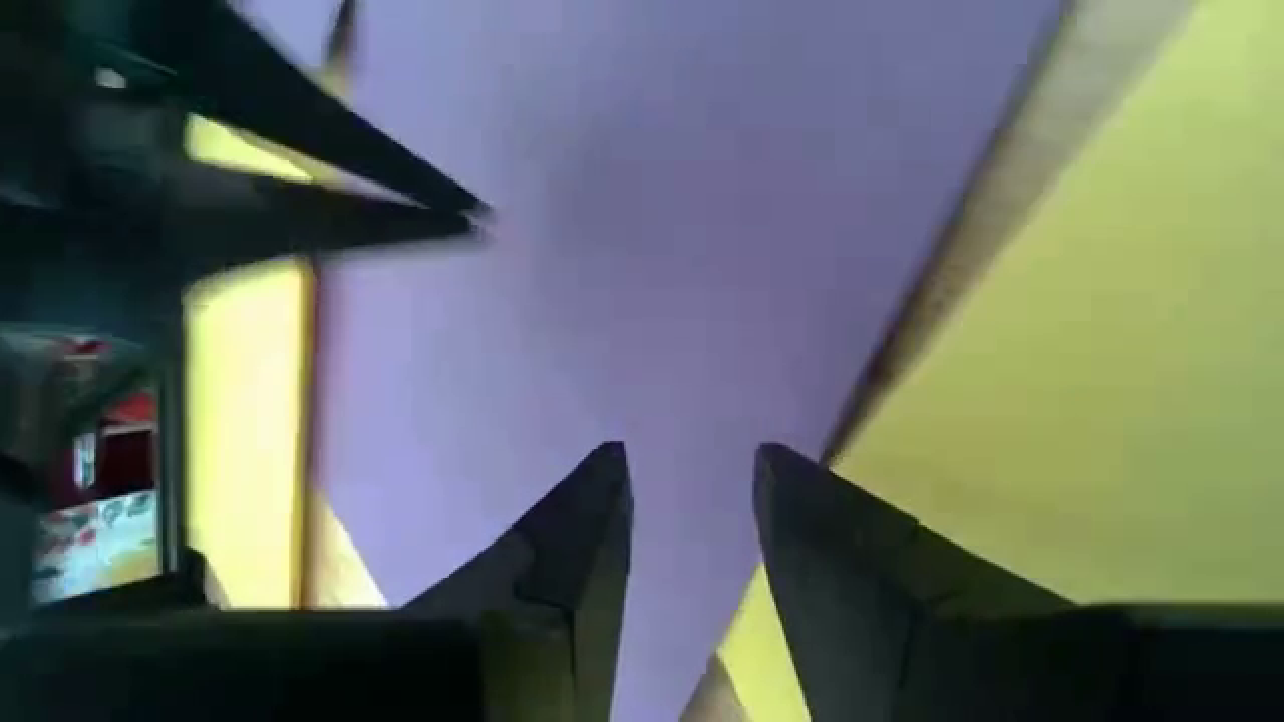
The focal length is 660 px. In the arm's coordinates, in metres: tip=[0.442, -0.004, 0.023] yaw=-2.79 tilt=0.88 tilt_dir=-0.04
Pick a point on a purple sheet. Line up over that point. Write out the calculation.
Purple sheet: at (719, 149)
Going straight down, the gripper lands at: (792, 457)
Offset right in the picture: about -0.017 m
Offset up in the picture: about 0.061 m
Picture right, in the arm's axes = (cos(yaw), sin(yaw)) = (cos(-2.79), sin(-2.79)) = (-0.939, -0.344)
Picture up, in the arm's axes = (-sin(yaw), cos(yaw)) = (0.344, -0.939)
Move = offset right * picture right + offset up * picture up = -0.017 * (-0.939, -0.344) + 0.061 * (0.344, -0.939) = (0.037, -0.051) m
Goal = tip + move = (0.442, -0.004) + (0.037, -0.051) = (0.479, -0.055) m
Length of the move = sqrt(0.037^2 + (-0.051)^2) = 0.063 m
Lined up to begin with (within 0.02 m)? 0.063 >= 0.02, so no
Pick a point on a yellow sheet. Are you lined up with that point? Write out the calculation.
Yellow sheet: at (1072, 440)
Going straight down, the gripper lands at: (792, 457)
Offset right in the picture: about 0.046 m
Offset up in the picture: about 0.009 m
Picture right, in the arm's axes = (cos(yaw), sin(yaw)) = (cos(-2.79), sin(-2.79)) = (-0.939, -0.344)
Picture up, in the arm's axes = (-sin(yaw), cos(yaw)) = (0.344, -0.939)
Move = offset right * picture right + offset up * picture up = 0.046 * (-0.939, -0.344) + 0.009 * (0.344, -0.939) = (-0.040, -0.024) m
Goal = tip + move = (0.442, -0.004) + (-0.040, -0.024) = (0.402, -0.028) m
Length of the move = sqrt((-0.040)^2 + (-0.024)^2) = 0.047 m
Lined up (within 0.02 m)? 0.047 >= 0.02, so no
